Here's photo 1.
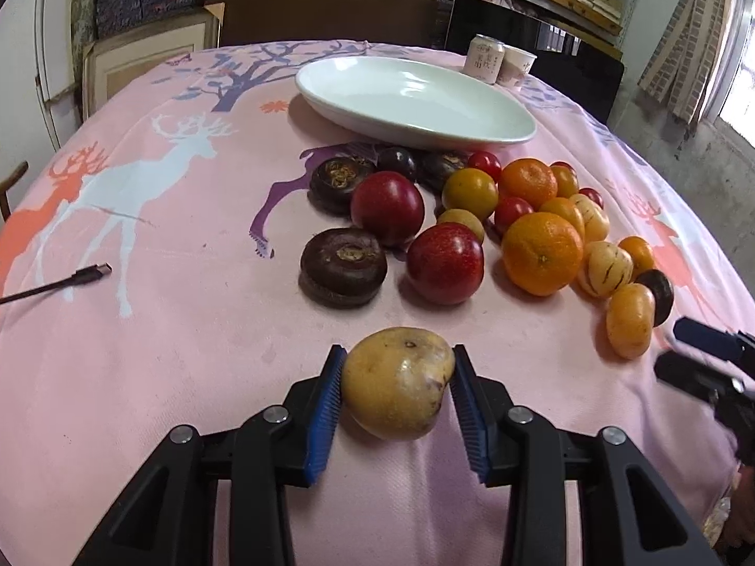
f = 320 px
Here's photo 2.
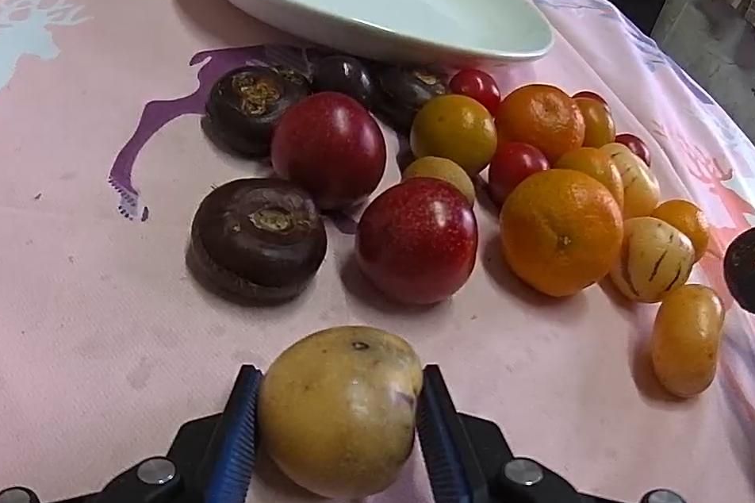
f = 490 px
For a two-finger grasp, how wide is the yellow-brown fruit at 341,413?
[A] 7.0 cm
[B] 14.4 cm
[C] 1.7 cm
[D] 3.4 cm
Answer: [D]
